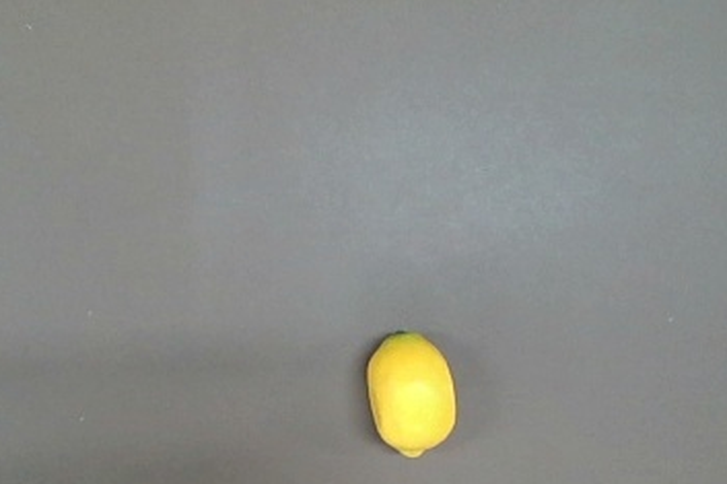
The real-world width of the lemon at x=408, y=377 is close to 0.06 meters.
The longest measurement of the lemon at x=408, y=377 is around 0.09 meters.
